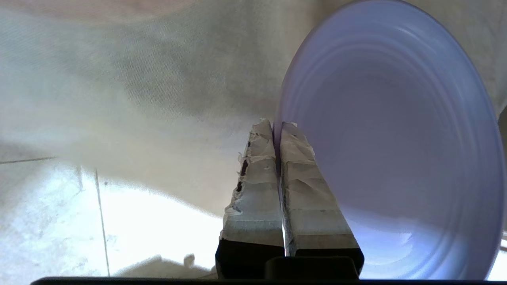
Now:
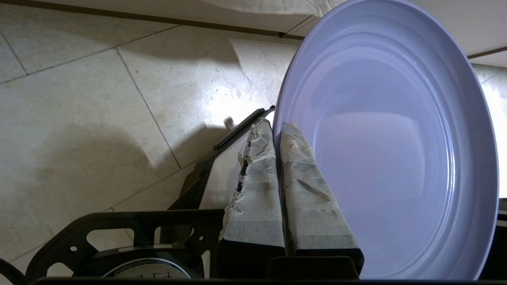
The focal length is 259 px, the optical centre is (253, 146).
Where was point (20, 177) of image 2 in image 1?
out of view
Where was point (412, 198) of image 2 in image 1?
out of view
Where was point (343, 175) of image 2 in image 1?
out of view
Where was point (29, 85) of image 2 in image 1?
out of view
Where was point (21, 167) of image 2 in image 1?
out of view
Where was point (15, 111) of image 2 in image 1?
out of view
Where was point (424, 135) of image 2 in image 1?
out of view
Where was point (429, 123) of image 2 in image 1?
out of view
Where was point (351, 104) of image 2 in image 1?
out of view
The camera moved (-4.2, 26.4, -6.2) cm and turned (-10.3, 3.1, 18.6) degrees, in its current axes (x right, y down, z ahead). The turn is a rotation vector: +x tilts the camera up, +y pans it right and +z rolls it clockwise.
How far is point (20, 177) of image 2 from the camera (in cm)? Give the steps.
Match in image 1: out of view, so can't triangulate
Depth ≈ 52.8 cm
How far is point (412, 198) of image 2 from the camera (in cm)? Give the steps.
Match in image 1: out of view, so can't triangulate
Depth ≈ 18.2 cm
